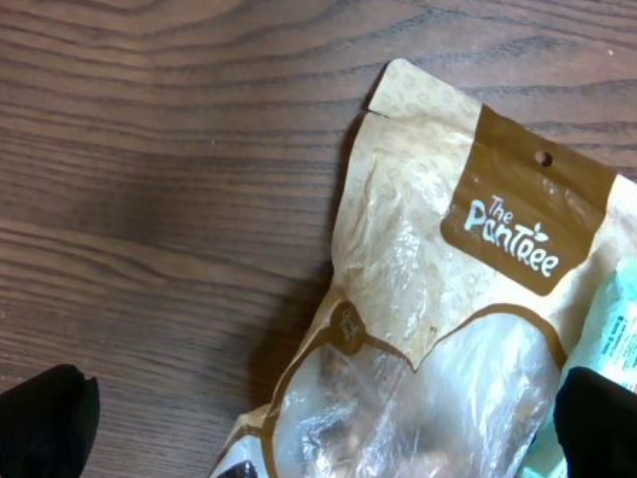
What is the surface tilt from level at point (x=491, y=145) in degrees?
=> 40
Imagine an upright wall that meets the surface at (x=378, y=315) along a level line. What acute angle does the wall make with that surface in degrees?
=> 76
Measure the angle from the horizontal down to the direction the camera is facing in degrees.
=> 78
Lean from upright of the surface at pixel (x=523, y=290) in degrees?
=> 74
